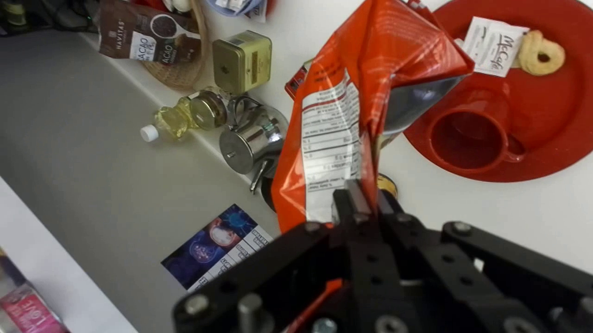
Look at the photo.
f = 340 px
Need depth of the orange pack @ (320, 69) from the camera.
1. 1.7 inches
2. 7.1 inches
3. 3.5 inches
2

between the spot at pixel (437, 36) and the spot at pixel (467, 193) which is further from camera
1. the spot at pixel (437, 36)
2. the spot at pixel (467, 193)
2

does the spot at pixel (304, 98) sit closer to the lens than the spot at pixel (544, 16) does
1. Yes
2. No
1

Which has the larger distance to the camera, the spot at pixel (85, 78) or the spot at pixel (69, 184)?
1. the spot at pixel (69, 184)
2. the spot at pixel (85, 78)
2

